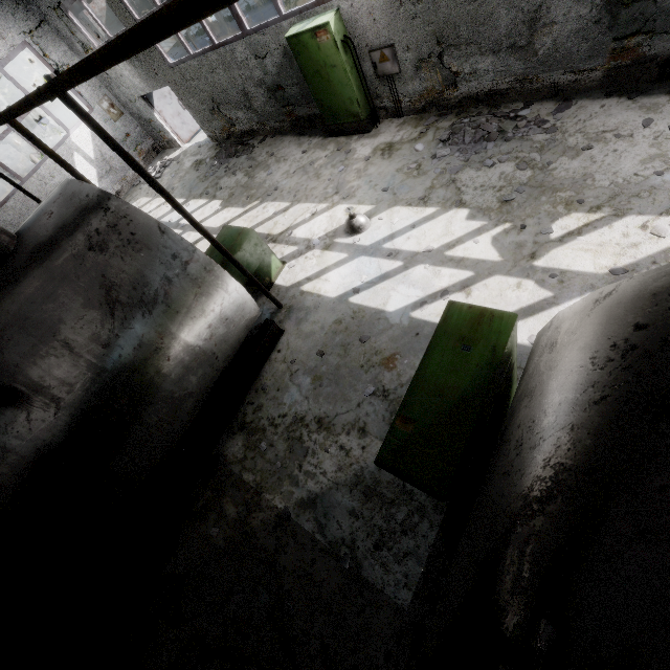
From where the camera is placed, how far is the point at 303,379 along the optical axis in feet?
19.6

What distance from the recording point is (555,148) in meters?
6.00

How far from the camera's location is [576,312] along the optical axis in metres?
1.88

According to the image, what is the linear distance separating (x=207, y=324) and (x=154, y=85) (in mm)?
12323

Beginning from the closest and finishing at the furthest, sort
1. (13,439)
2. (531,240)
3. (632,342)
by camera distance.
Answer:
(632,342) → (13,439) → (531,240)

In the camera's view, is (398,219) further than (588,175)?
Yes

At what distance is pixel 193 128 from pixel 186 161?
2.36 m

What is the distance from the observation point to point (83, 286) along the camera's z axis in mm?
4066

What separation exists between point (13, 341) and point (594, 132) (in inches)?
360

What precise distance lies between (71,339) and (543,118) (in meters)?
8.65

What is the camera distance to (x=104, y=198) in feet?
14.2

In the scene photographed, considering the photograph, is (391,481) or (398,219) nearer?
(391,481)

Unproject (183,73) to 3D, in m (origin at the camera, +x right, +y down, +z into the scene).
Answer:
(-4.93, -8.52, 10.92)

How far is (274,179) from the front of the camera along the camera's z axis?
987 cm

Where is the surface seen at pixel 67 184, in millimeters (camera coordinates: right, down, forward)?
(-3646, -2048, 4566)

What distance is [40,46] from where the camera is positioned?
12039mm

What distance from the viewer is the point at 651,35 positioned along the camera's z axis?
17.4 feet

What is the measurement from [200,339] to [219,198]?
764cm

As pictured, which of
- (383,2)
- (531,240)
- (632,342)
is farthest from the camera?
(383,2)

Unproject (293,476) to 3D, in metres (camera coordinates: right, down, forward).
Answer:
(-0.64, 2.19, 5.18)

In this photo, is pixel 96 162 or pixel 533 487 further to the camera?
pixel 96 162

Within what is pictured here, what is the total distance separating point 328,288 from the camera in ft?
22.3

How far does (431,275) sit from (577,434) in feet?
15.4
